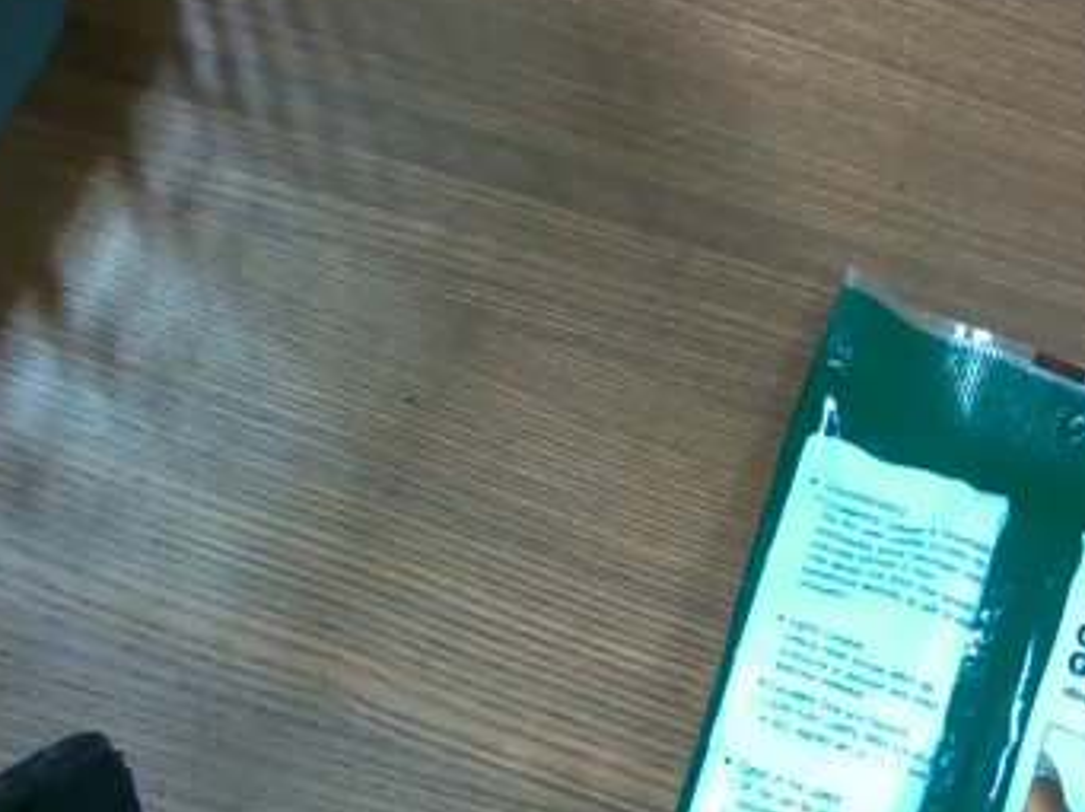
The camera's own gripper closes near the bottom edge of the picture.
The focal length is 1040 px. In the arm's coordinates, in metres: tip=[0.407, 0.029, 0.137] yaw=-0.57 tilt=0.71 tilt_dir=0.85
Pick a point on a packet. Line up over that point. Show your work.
Packet: at (1016, 619)
Going straight down, the gripper lands at: (591, 724)
Gap right in the image ≈ 0.099 m
Gap up in the image ≈ 0.024 m
Image right, in the arm's axes = (cos(yaw), sin(yaw)) = (cos(-0.57), sin(-0.57)) = (0.842, -0.540)
Image up, in the arm's axes = (-sin(yaw), cos(yaw)) = (0.540, 0.842)
Move = gap right × image right + gap up × image up = 0.099 × (0.842, -0.540) + 0.024 × (0.540, 0.842) = (0.096, -0.033) m
New position = tip + move = (0.407, 0.029) + (0.096, -0.033) = (0.503, -0.004) m
Distance to move = √(0.096² + (-0.033)²) = 0.102 m
Lined up to begin with (within 0.02 m)? 0.102 ≥ 0.02, so no
